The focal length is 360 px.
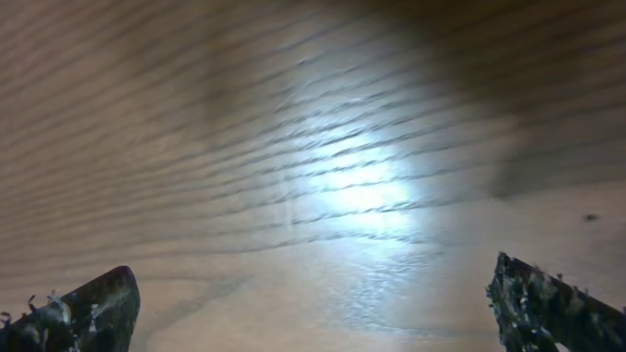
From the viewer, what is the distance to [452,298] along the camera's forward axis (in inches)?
5.49

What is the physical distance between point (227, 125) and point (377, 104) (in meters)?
0.050

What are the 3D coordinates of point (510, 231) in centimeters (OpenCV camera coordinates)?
(6.6, 1.9, 11.9)

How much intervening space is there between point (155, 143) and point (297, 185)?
0.177 ft

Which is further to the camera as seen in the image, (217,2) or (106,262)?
(106,262)

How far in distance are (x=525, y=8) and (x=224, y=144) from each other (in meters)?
0.095

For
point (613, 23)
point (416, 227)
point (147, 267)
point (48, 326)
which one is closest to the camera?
point (48, 326)

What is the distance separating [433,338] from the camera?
0.504 feet

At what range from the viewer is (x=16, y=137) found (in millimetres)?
137

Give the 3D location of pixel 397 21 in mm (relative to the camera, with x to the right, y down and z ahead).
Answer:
(22, -41, 93)

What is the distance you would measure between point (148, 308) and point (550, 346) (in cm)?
17.6

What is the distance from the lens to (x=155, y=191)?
0.455 feet

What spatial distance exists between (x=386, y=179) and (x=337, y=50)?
4.4cm

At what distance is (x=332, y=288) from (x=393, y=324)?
32 mm

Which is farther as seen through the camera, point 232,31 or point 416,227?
point 416,227

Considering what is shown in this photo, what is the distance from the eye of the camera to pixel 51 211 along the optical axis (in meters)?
0.157

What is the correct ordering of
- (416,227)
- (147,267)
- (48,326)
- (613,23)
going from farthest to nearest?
(147,267) → (416,227) → (613,23) → (48,326)

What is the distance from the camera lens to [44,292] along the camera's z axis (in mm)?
193

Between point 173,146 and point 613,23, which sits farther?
point 173,146

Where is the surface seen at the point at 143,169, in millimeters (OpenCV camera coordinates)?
(-65, -3, 134)

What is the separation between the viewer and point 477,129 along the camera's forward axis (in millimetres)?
104

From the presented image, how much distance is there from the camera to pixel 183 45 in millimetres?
107

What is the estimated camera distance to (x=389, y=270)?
0.138 meters
